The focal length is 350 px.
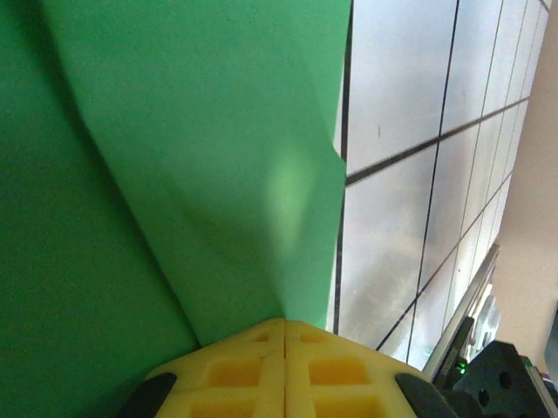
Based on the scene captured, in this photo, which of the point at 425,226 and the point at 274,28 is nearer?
the point at 274,28

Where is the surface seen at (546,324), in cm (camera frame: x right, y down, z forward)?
(46.3, 19.6, 58.9)

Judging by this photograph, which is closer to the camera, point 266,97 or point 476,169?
point 266,97

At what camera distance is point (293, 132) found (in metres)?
0.084

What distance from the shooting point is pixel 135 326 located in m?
0.062

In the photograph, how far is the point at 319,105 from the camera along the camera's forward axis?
91 millimetres

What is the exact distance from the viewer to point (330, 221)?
0.108 meters

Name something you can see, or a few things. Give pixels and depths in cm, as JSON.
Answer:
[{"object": "paper", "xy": [174, 174], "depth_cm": 6.2}]

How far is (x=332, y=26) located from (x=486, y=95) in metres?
0.217

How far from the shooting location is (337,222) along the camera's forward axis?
0.112 m

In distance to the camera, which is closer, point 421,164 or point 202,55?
point 202,55

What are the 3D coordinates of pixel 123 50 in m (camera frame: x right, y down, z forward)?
(-0.023, -0.024, 0.050)

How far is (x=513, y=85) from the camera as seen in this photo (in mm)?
340

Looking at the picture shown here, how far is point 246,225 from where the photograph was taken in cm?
7.9

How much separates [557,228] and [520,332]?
0.699ft

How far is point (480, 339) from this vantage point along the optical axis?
1.683ft

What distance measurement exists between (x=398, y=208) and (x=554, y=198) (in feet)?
1.703

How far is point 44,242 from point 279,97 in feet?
0.176
